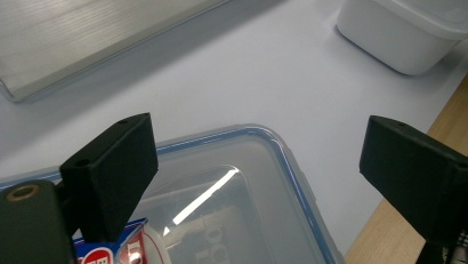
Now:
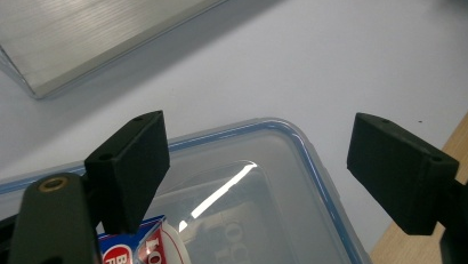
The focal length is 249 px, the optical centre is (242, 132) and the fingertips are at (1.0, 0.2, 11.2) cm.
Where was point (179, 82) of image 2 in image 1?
[164, 88]
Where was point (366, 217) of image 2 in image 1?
[342, 220]
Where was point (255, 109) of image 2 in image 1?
[236, 115]
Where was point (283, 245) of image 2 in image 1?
[262, 246]
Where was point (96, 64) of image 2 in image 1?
[79, 68]
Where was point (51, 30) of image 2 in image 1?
[32, 32]
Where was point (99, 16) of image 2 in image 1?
[83, 20]
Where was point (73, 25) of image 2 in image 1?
[55, 29]
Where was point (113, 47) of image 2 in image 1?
[97, 52]
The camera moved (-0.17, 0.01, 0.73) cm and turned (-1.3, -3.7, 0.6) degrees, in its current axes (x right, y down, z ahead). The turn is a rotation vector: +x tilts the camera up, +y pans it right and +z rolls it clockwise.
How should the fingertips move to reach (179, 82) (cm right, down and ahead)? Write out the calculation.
In image 1: (164, 88)
Lens distortion: small
With the camera's turn undone = (164, 88) rotated by (1.3, 3.7, -0.6) degrees = (181, 84)
Disparity in x = 181 - 179 = 2 px, too small to triangulate
Depth: about 22.4 cm
Right of the camera = (x - centre x) * depth / focal length = (179 - 242) * 22.4 / 249 = -5.7 cm
Down from the camera = (y - centre y) * depth / focal length = (82 - 132) * 22.4 / 249 = -4.5 cm
Offset = (right, down, depth) - fingertips = (-5.7, -4.5, 22.4) - (1.0, 0.2, 11.2) = (-6.7, -4.7, 11.2) cm
Between the fingers? no
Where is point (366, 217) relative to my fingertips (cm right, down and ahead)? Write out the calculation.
In image 1: (342, 220)
Lens distortion: small
With the camera's turn undone = (342, 220) rotated by (1.3, 3.7, -0.6) degrees = (361, 215)
Disparity in x = 361 - 366 = -5 px, too small to triangulate
Depth: about 17.6 cm
Right of the camera: about 8.9 cm
Down from the camera: about 6.1 cm
Offset = (right, down, depth) - fingertips = (8.9, 6.1, 17.6) - (1.0, 0.2, 11.2) = (7.9, 5.9, 6.4) cm
Between the fingers? no
